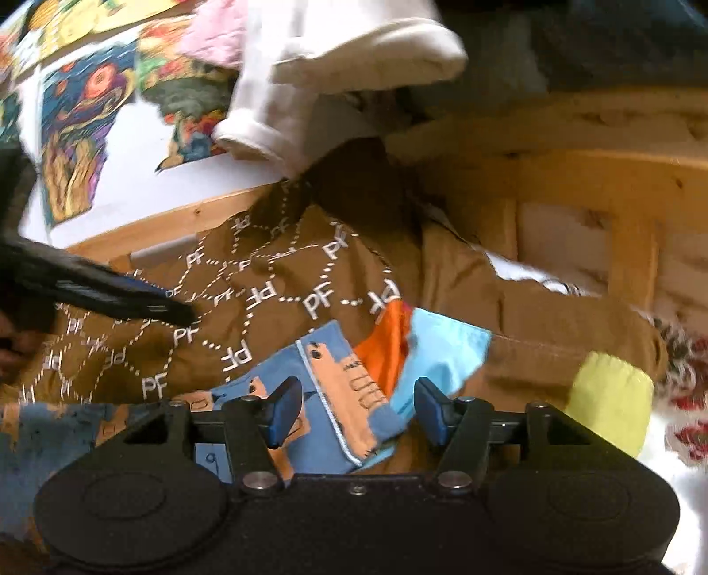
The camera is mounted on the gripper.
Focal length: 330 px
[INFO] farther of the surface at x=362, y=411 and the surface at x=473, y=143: The surface at x=473, y=143
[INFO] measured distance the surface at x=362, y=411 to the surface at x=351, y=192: 0.326 metres
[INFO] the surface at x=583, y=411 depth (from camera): 0.108 metres
